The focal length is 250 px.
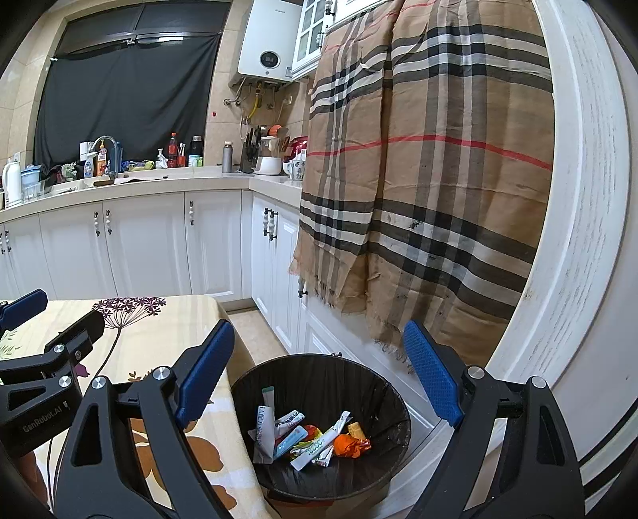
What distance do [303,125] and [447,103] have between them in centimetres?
128.0

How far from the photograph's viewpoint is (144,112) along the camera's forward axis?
3.741ft

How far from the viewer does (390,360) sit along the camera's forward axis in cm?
50.7

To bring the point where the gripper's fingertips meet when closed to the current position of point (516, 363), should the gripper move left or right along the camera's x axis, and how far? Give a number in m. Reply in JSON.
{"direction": "right", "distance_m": 0.122}

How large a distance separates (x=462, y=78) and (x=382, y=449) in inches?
22.44

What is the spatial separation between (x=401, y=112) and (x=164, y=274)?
1.242 metres

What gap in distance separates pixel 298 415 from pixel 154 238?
1.061 m

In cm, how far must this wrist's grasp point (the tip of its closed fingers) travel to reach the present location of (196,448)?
19.7

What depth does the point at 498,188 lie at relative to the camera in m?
0.235

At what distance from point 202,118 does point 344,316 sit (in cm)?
161.0

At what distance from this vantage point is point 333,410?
39.7 centimetres

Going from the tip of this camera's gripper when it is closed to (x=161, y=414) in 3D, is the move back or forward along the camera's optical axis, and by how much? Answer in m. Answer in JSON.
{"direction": "back", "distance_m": 0.080}

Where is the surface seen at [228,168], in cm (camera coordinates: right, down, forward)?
(-61.2, -59.3, 148.0)

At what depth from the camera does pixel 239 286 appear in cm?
135.6

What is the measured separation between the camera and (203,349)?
84 mm

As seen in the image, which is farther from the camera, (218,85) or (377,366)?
(218,85)

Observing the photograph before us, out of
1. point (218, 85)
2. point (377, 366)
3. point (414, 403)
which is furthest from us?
point (218, 85)

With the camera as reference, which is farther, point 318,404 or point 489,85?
point 318,404

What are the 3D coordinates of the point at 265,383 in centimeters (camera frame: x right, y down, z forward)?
(-9.7, 22.2, 38.6)

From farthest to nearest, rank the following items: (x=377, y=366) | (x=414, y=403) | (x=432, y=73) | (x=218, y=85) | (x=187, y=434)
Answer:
(x=218, y=85), (x=377, y=366), (x=414, y=403), (x=432, y=73), (x=187, y=434)

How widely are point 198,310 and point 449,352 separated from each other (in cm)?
40.0

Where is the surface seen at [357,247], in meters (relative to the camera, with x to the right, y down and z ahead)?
(0.070, -0.019, 0.459)

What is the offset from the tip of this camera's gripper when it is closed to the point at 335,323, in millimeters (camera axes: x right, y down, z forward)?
(42, 152, 555)

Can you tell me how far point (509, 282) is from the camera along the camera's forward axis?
24.0cm

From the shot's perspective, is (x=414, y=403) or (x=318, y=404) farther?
(x=414, y=403)

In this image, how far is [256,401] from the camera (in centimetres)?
37.0

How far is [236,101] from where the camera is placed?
4.557ft
